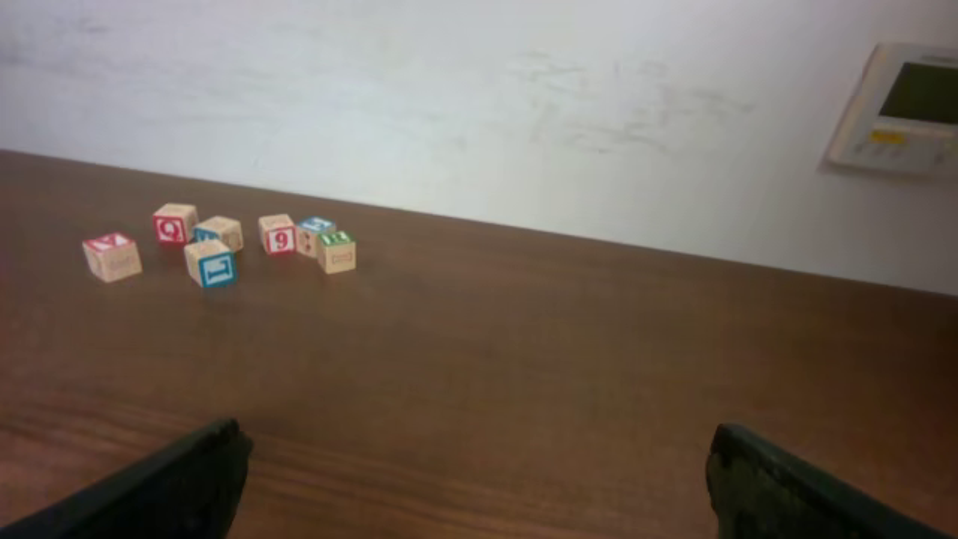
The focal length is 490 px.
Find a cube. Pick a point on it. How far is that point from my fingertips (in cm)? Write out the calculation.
Where the fingertips would meet: at (473, 446), depth: about 9.5 cm
Cube: at (111, 252), depth: about 41.8 cm
Forward = object depth - fingertip depth = 41.8 - 9.5 = 32.3 cm
Right of the fingertips: about -31.5 cm
Down from the fingertips: about -4.8 cm
Straight-line distance = sqrt(forward^2 + right^2 + down^2) = sqrt(32.3^2 + (-31.5)^2 + (-4.8)^2) = 45.4 cm
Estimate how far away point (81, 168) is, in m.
0.640
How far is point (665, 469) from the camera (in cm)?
31.7
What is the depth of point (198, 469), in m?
0.079
